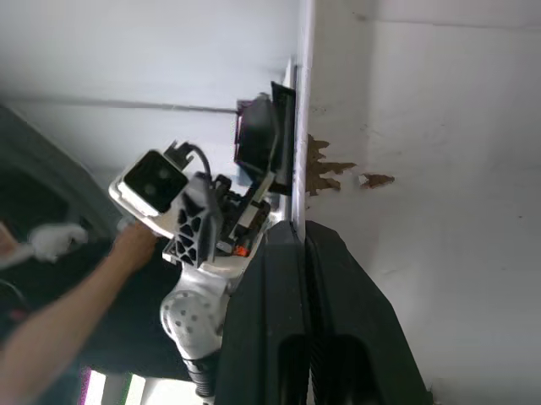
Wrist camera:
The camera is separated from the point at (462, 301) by 11.2 centimeters.
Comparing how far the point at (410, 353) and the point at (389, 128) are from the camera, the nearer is the point at (410, 353).
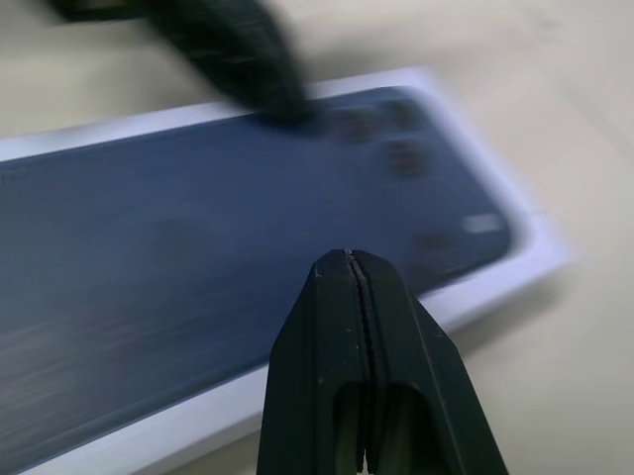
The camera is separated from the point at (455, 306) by 10.9 centimeters.
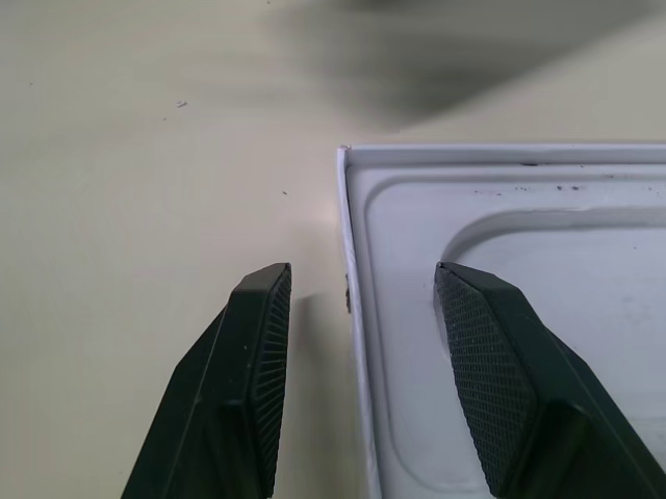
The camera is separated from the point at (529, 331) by 6.6 centimeters.
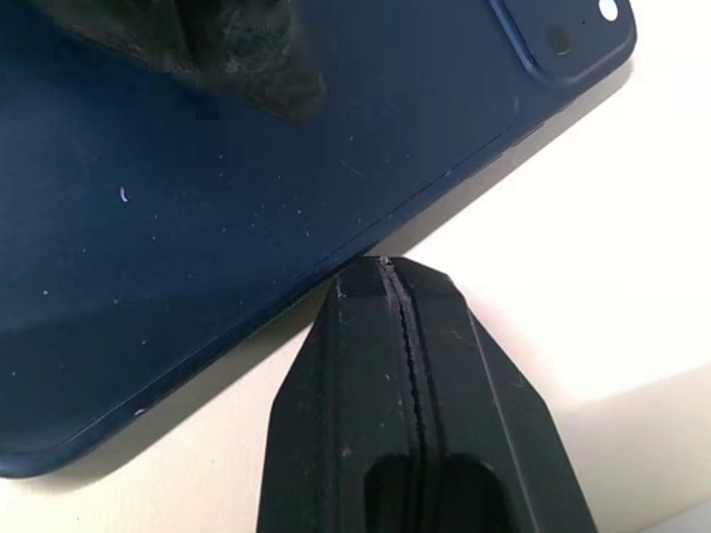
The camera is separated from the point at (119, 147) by 8.2 centimeters.
